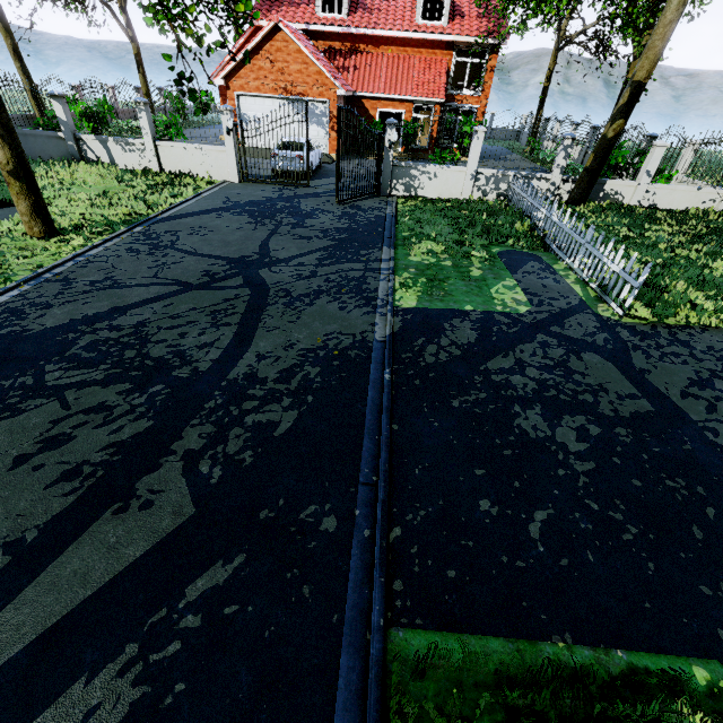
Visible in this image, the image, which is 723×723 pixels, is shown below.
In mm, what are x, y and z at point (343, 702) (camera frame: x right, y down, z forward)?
(-121, 2350, 2494)

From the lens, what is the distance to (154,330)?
5.91m

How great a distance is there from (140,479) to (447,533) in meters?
3.14

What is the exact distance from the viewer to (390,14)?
22047 mm

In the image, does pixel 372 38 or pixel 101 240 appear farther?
pixel 372 38

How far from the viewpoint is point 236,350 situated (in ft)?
18.4

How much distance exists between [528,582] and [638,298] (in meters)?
6.62

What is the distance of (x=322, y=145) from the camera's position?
20781 mm

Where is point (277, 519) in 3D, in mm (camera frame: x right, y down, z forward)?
(-813, 1522, 3490)

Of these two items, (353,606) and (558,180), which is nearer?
(353,606)

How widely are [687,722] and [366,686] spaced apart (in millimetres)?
2145

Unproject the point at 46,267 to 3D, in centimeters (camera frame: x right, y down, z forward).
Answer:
(-649, -195, 746)

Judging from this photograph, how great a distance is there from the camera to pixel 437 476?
3975 mm

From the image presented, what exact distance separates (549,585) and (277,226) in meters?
10.4

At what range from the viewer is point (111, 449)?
4000mm

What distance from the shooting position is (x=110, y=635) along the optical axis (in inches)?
106

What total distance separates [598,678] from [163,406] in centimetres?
496

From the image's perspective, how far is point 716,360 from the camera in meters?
5.93

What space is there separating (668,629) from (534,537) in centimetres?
107

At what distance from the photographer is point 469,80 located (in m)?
26.5

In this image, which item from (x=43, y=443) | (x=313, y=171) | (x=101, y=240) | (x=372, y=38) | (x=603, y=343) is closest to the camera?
(x=43, y=443)

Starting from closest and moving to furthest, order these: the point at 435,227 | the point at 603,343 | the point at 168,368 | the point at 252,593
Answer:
the point at 252,593
the point at 168,368
the point at 603,343
the point at 435,227

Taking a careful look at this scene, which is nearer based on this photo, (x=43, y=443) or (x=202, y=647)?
(x=202, y=647)
